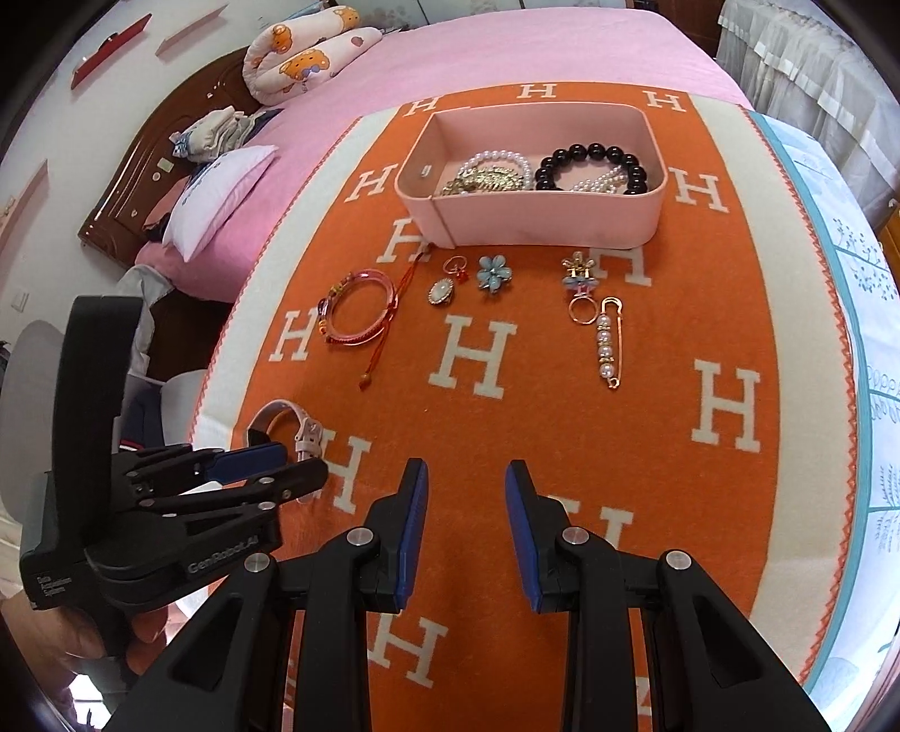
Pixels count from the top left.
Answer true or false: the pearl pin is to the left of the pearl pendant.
false
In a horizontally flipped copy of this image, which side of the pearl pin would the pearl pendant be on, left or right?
right
